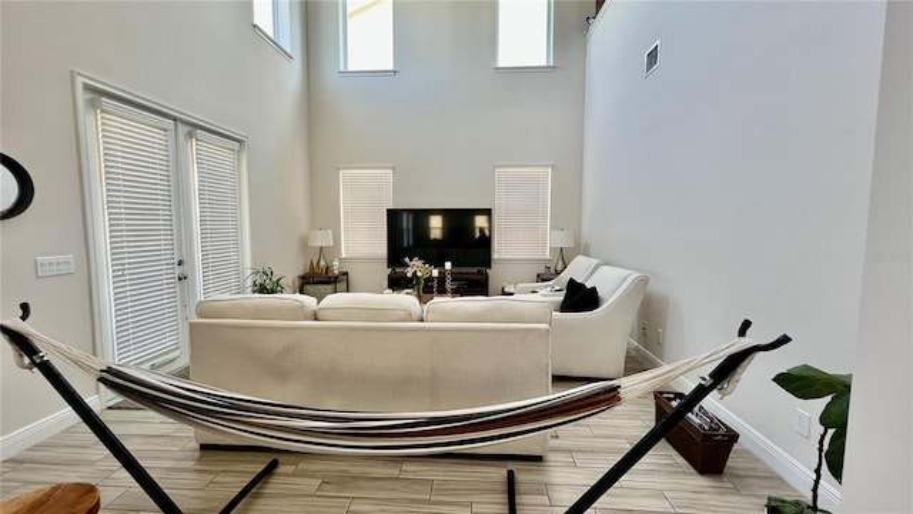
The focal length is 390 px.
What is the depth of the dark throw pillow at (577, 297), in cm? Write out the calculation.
Endpoints: (560, 303), (600, 303)
Physical size ≈ 32.9 cm
Size in pixels = 600 - 560 = 40 px
Distance from the camera = focal length · physical size / size in pixels = 390 · 32.9 / 40 = 320.8 cm
